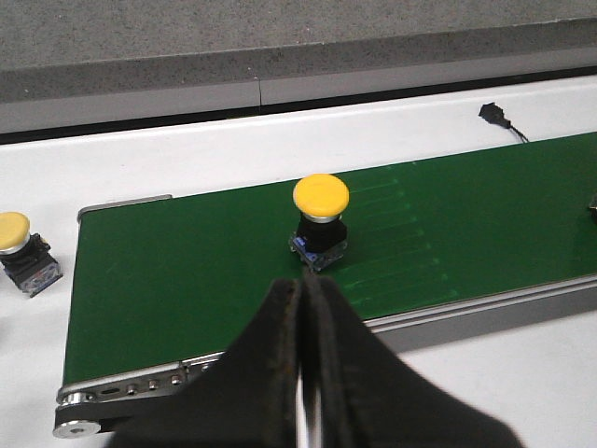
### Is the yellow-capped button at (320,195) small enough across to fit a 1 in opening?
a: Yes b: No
b

